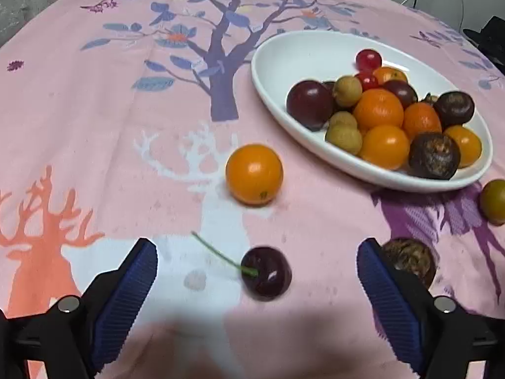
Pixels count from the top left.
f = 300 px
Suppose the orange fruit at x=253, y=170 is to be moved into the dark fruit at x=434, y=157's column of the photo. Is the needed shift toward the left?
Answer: No
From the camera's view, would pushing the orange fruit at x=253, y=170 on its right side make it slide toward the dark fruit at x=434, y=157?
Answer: No
